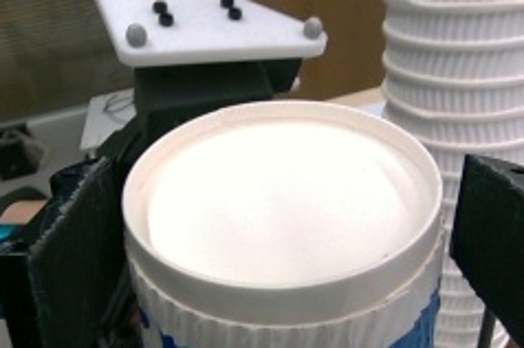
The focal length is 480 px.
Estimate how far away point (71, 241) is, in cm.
8.3
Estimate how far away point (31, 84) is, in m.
2.450
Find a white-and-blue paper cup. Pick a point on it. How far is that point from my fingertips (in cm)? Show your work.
Where the fingertips would meet: at (289, 247), depth ≈ 11.2 cm
White-and-blue paper cup: at (285, 194), depth ≈ 9.8 cm
Forward = object depth − fingertip depth = 9.8 − 11.2 = -1.4 cm
Right of the fingertips ≈ -0.2 cm
Down from the fingertips ≈ -1.2 cm
Distance = √(forward² + right² + down²) = √((-1.4)² + (-0.2)² + (-1.2)²) = 1.9 cm
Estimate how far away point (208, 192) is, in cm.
9.7
